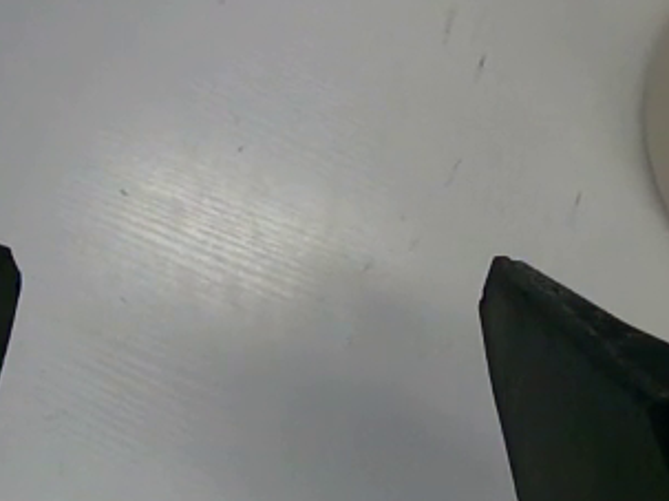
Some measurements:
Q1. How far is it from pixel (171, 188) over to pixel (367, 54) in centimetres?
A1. 12.4 centimeters

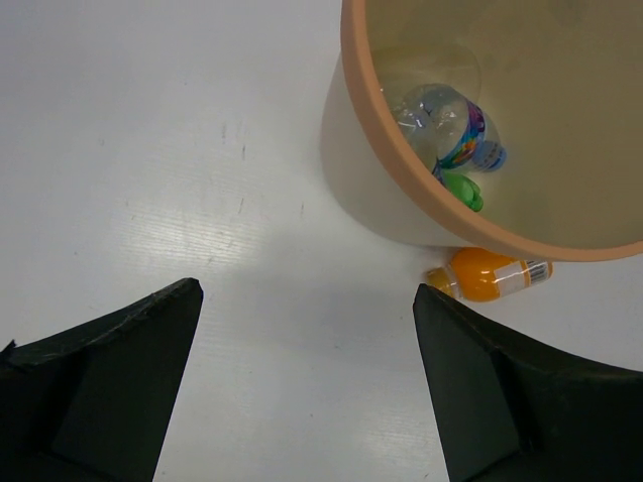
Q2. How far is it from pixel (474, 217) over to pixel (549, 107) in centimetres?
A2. 23.4 centimeters

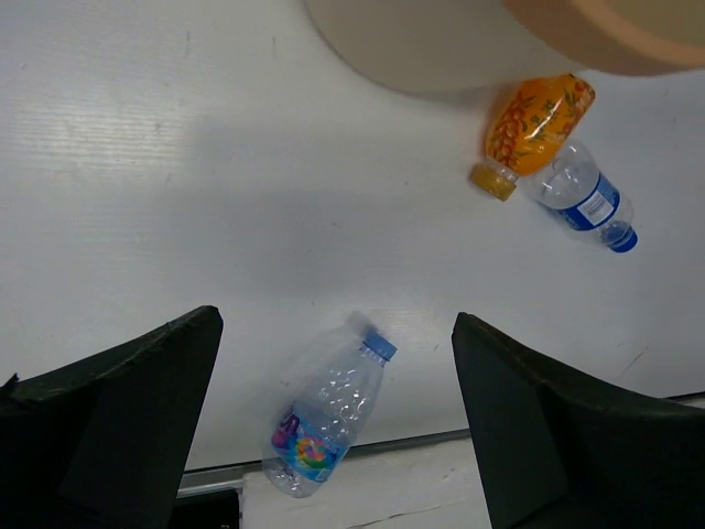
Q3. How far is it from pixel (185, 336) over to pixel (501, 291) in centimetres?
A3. 40.9 centimeters

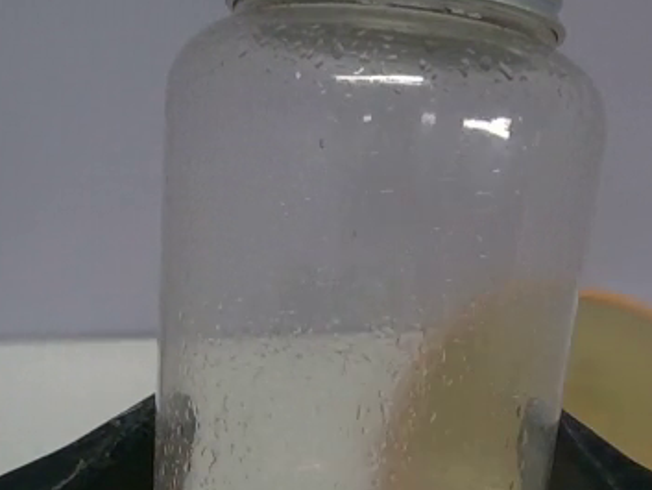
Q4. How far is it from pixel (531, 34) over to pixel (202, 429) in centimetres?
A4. 7.5 centimeters

